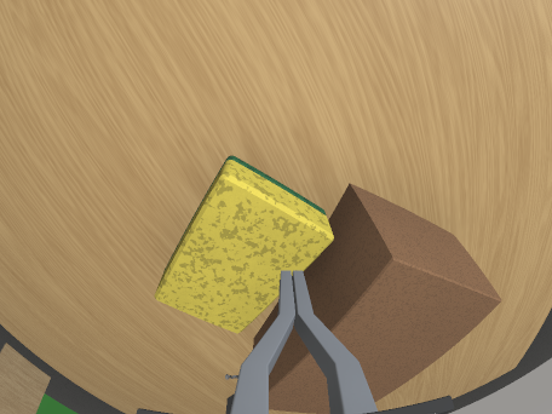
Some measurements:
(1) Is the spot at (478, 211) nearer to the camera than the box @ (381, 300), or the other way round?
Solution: The box @ (381, 300)
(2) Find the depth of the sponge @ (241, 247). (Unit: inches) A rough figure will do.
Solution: 6 in
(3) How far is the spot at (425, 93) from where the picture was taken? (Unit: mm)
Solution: 132 mm
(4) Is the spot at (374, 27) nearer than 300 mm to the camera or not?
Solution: Yep
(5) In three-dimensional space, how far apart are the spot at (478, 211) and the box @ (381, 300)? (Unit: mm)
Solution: 129 mm
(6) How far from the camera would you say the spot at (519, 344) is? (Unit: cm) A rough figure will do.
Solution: 30 cm
